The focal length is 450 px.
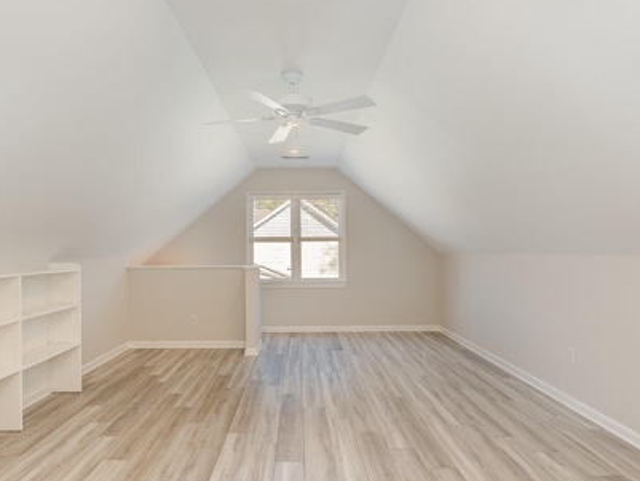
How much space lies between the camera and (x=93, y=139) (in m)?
2.98

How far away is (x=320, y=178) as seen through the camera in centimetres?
726

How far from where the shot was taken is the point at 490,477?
2.50 metres

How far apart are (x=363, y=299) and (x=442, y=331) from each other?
132cm

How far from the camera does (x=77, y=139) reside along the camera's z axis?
9.31 ft

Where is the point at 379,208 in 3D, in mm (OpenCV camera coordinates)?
(935, -505, 7302)

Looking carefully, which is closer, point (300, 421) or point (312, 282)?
point (300, 421)

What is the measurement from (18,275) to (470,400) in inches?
146

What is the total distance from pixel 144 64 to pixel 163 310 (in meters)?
3.72

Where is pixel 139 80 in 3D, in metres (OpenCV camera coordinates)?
(-1.20, -1.06, 2.96)

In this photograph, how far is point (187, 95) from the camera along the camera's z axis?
3614 mm

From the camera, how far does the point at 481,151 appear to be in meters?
3.34

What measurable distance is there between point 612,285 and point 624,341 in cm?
39

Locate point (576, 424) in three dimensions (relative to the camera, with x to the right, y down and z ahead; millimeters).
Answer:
(1860, 1339, 3297)

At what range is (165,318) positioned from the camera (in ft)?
19.1

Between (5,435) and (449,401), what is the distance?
3384 mm

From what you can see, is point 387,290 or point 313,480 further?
point 387,290

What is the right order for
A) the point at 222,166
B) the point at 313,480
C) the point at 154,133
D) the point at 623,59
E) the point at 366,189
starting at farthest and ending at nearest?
the point at 366,189
the point at 222,166
the point at 154,133
the point at 313,480
the point at 623,59

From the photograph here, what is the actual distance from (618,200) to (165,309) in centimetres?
506

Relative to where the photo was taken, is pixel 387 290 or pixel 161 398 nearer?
pixel 161 398

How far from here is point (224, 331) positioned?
5.83 metres

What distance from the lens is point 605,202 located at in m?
2.76

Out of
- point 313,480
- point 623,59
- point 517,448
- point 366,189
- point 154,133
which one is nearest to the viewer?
point 623,59
